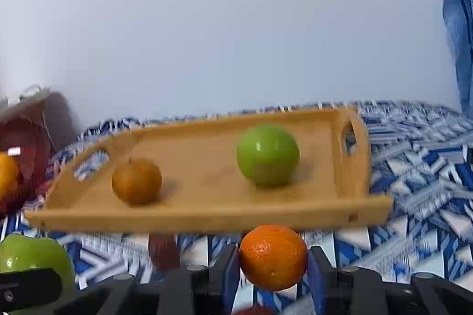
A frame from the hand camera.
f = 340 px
If a tape measure were stretched from the apple at (267, 154) to the brown fruit at (137, 182), which way would it unroll in the image, left or right?
Left.
Scanning the picture left to right like English text, which would you reach first, the apple at (267, 154) or the brown fruit at (137, 182)?
The brown fruit.
